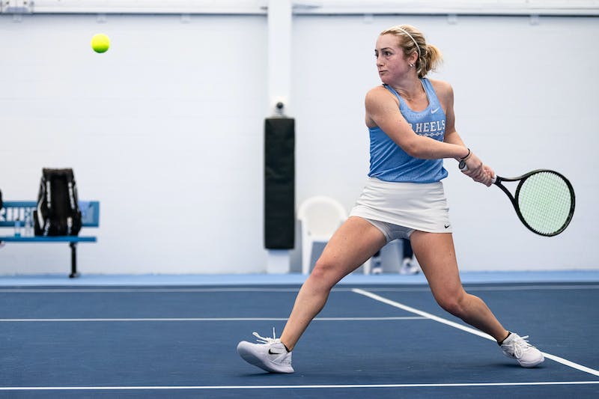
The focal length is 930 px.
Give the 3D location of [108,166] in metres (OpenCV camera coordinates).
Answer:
(-2.60, -0.45, 12.63)

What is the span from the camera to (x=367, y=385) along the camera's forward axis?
13.2 feet

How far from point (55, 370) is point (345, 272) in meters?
1.50

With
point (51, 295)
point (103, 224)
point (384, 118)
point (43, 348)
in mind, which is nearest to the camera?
point (384, 118)

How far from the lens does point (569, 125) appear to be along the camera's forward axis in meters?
13.1

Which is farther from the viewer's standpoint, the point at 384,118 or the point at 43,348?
the point at 43,348

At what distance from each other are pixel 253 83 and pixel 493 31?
3.44 metres

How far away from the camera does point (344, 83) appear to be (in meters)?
12.8

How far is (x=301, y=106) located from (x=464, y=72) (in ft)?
7.68

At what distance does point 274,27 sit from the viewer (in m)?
12.4

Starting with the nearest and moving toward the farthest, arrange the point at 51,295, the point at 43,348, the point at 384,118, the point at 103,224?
the point at 384,118, the point at 43,348, the point at 51,295, the point at 103,224

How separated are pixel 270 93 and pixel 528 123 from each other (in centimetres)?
369

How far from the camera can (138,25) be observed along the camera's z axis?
12.7 metres

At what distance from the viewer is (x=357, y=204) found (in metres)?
4.39

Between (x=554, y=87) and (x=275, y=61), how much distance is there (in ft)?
13.1

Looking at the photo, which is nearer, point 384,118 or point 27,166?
point 384,118

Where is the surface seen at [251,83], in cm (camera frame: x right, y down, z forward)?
(-65, -158, 1270)

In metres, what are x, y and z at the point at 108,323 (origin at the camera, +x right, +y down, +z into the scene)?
(-1.37, 0.89, 6.67)

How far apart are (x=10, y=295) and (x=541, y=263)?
24.2 ft

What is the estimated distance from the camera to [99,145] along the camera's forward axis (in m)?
12.6

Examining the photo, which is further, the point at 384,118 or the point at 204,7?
the point at 204,7

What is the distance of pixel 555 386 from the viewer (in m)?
3.96

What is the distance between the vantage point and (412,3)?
42.3 feet
